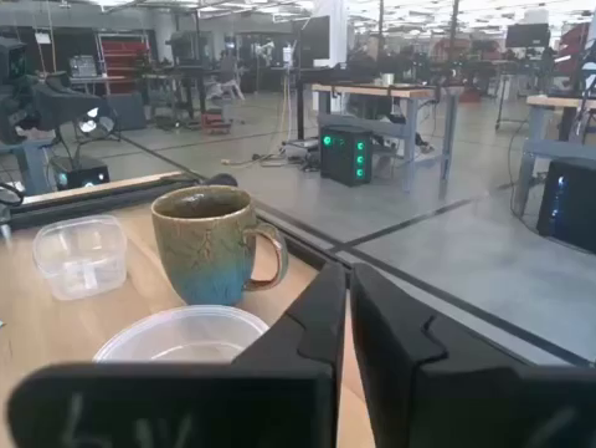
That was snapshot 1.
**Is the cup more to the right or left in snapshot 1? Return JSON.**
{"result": "left"}

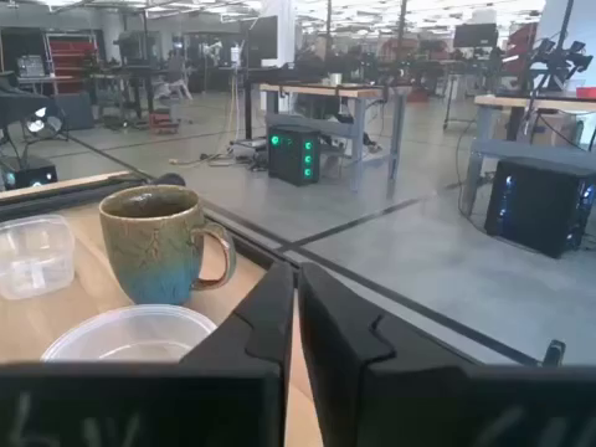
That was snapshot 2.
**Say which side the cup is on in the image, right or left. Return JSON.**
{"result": "left"}

